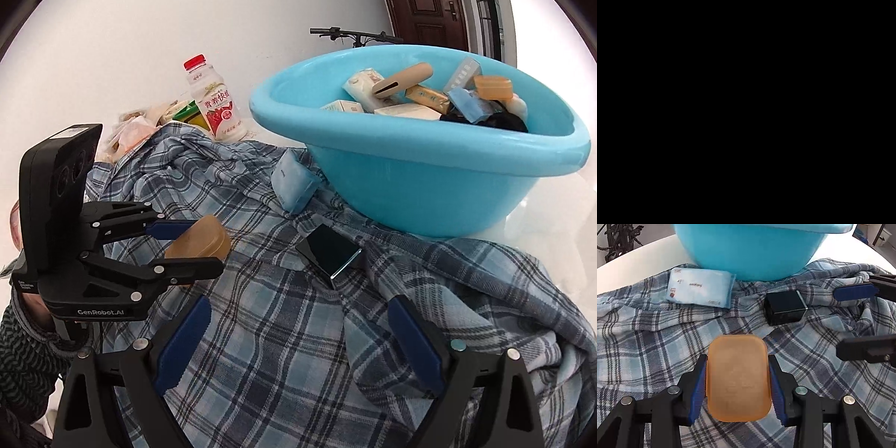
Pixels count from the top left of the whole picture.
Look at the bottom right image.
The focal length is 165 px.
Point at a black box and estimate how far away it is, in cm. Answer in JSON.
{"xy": [784, 308], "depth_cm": 17.2}
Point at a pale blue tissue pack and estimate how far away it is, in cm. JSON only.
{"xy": [698, 291], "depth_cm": 17.9}
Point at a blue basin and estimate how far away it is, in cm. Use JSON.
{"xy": [748, 248], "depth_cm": 15.9}
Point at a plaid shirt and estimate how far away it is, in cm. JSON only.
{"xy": [612, 349], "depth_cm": 13.9}
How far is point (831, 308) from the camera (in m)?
0.205
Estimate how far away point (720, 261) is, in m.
0.189
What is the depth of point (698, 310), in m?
0.193
